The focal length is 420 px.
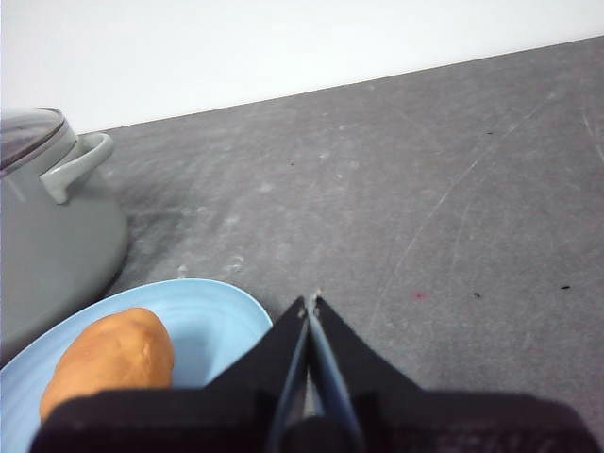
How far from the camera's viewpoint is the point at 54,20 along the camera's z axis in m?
0.729

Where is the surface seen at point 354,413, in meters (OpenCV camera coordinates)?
(0.008, 0.032, 0.072)

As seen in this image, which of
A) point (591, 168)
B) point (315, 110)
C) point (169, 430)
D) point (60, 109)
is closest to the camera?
point (169, 430)

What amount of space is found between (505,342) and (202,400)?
23.2cm

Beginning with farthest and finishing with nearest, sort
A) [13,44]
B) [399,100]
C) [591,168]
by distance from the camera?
[13,44], [399,100], [591,168]

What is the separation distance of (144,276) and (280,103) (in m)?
0.432

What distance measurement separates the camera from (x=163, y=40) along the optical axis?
0.731 meters

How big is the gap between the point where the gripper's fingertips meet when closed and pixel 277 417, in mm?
58

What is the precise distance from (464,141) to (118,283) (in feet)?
1.226

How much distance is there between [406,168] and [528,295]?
201 millimetres

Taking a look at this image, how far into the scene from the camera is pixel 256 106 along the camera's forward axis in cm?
74.3

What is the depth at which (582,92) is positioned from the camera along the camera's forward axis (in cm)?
48.2

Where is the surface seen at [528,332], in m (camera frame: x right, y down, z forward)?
(0.126, 0.062, 0.246)

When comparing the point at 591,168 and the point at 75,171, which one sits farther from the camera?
the point at 591,168

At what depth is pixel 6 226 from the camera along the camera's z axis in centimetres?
28.2

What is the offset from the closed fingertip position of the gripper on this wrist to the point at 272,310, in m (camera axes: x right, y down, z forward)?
(-0.027, 0.037, 0.177)

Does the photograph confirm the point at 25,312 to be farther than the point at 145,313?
Yes

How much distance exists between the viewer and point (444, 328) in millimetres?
262

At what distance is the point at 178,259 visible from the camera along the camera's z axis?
0.397 meters

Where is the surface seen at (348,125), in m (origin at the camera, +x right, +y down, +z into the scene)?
(0.053, -0.135, 0.573)

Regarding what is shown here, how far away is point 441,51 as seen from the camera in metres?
0.684

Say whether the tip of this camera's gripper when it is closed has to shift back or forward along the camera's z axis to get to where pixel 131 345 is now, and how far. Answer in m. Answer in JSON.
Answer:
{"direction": "forward", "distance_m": 0.099}

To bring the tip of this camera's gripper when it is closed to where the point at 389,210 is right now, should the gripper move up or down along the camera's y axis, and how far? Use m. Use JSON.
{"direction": "up", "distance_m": 0.039}

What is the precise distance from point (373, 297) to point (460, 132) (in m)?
0.263

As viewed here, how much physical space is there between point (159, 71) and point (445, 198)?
0.603 m

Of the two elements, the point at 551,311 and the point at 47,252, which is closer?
the point at 551,311

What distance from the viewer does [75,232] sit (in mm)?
325
